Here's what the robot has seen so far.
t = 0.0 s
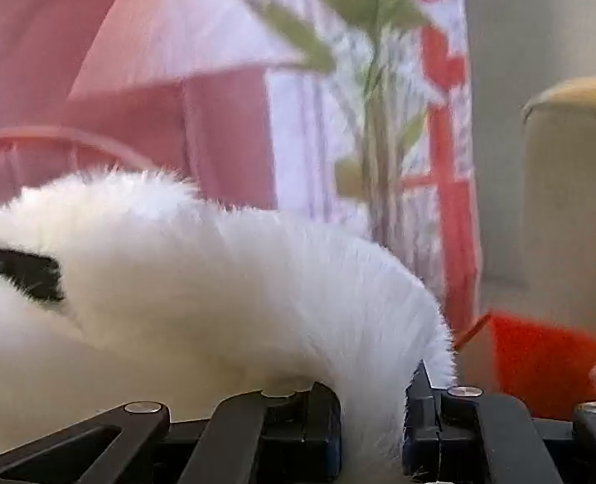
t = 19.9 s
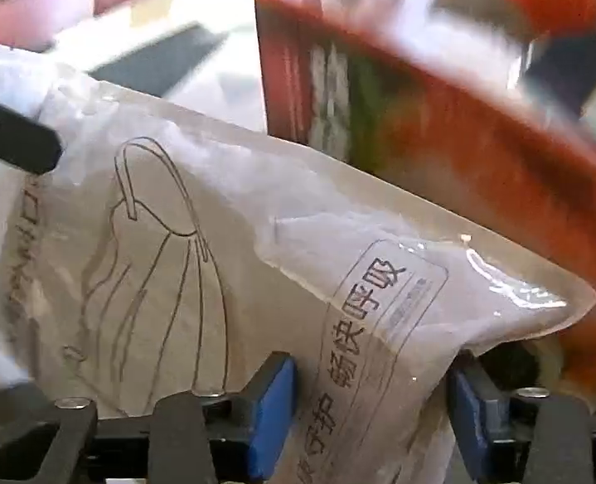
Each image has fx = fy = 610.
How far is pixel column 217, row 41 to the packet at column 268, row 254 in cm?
41.1

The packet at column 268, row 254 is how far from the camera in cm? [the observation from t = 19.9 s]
13.8

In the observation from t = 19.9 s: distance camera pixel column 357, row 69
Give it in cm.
26.6

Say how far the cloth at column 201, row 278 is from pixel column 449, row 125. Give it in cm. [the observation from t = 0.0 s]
81.4

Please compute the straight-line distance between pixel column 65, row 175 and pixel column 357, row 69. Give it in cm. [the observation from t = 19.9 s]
14.3

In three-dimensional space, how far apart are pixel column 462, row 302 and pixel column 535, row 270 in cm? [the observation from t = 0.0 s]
47.3

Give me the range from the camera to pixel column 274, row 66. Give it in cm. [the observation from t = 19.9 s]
31.9

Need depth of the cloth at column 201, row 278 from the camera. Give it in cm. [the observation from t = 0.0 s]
12.8

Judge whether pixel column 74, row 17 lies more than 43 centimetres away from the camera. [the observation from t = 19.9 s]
Yes

